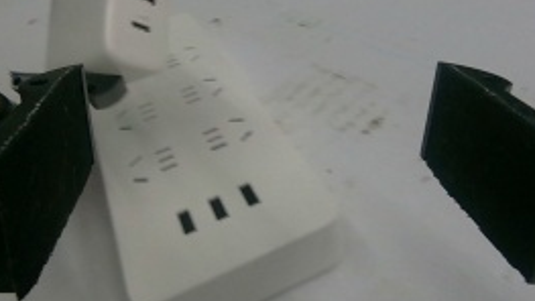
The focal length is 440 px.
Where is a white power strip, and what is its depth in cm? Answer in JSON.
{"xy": [222, 204], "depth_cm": 18.2}
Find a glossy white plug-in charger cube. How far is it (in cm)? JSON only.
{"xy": [108, 7], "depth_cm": 15.6}
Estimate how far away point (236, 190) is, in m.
0.19
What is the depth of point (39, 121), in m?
0.08
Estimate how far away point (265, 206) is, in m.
0.18
